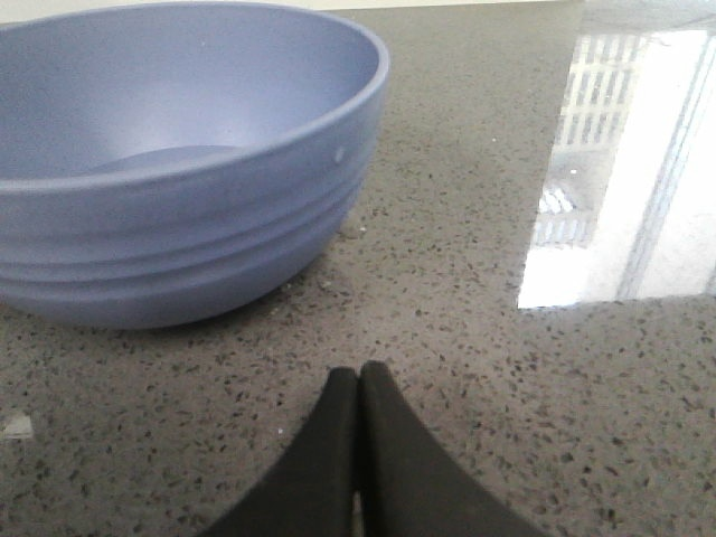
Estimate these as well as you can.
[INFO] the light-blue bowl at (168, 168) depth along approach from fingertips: 1 centimetre
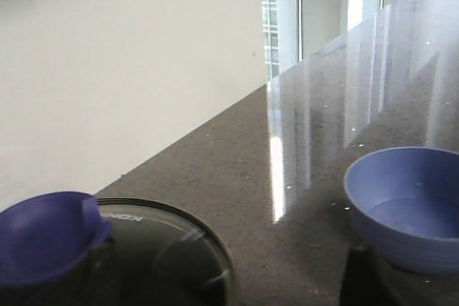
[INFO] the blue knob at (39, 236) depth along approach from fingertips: 11 centimetres
